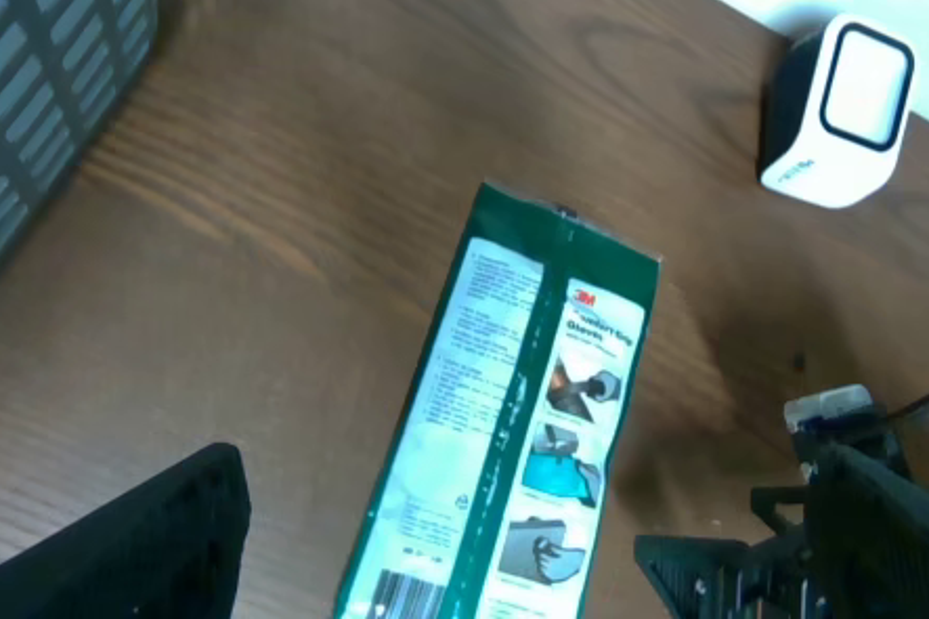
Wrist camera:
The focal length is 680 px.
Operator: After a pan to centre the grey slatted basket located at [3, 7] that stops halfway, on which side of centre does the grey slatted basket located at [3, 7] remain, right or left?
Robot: Left.
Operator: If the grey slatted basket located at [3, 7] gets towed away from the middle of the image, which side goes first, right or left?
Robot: Left.
